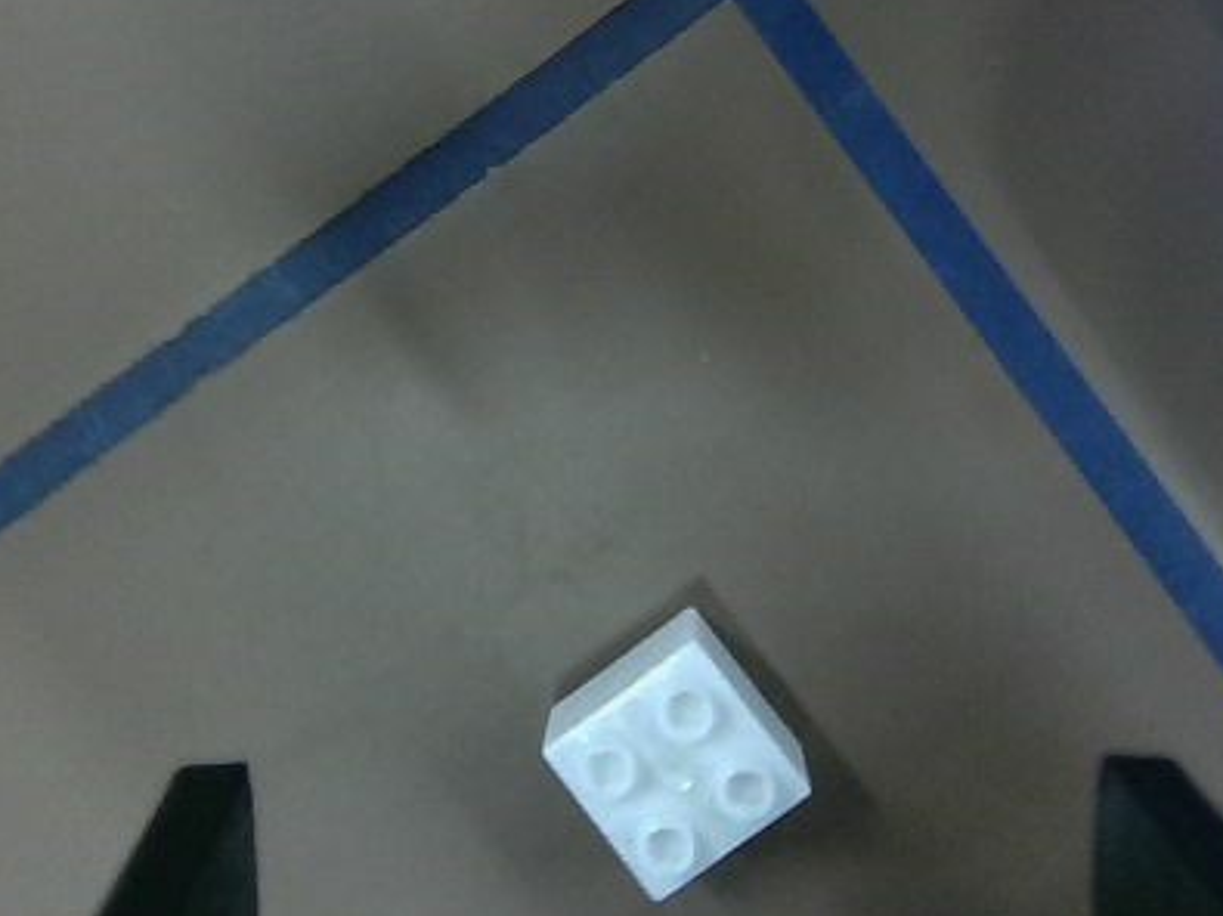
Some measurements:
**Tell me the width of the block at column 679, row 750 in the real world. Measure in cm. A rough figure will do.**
about 3 cm

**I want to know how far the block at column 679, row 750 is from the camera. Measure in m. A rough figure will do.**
about 0.23 m

